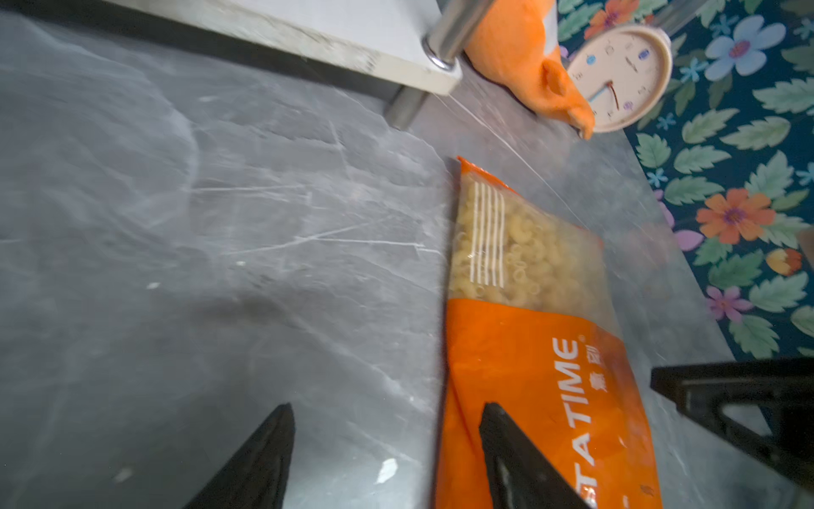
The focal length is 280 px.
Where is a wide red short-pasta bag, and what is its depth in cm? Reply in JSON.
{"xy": [535, 348], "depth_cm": 19.3}
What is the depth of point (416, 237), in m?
0.227
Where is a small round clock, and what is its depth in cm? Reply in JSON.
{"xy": [620, 69], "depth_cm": 39.0}
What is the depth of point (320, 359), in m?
0.163
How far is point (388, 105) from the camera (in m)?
0.264
